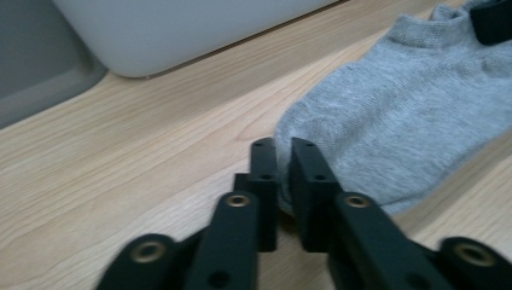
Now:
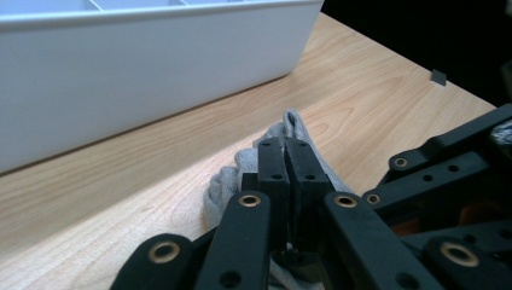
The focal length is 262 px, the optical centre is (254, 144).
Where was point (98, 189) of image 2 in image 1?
[244, 76]
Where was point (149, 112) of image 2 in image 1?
[280, 12]
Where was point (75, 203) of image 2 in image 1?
[229, 86]
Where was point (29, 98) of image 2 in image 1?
out of view
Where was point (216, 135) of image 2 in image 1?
[345, 32]
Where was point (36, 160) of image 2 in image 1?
[198, 55]
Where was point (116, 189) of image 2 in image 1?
[259, 76]
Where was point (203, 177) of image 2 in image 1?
[335, 66]
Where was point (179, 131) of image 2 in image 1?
[307, 31]
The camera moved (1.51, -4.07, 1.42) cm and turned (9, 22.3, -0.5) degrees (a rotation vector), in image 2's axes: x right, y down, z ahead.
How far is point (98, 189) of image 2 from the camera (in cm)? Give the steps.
In image 1: (244, 76)
Lens distortion: small
With the camera's turn undone = (244, 76) rotated by (-9, -22.3, 0.5) degrees = (137, 114)
Shift in y = 114 - 189 = -75 px
Pixels from centre = 114 - 144 = -30 px
Depth = (focal length * move down - pixels from centre * move ahead) / shift = (262 * (-4.07) - (-30) * 1.42) / (-75) = (-1066.34 - (-42.6)) / (-75) = -1023.74 / (-75) = 13.6 cm
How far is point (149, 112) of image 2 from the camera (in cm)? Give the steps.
In image 1: (280, 12)
Lens distortion: small
With the camera's turn undone = (280, 12) rotated by (-9, -22.3, 0.5) degrees = (178, 57)
Shift in y = 57 - 112 = -55 px
Pixels from centre = 57 - 144 = -87 px
Depth = (focal length * move down - pixels from centre * move ahead) / shift = (262 * (-4.07) - (-87) * 1.42) / (-55) = (-1066.34 - (-123.54)) / (-55) = -942.8 / (-55) = 17.1 cm
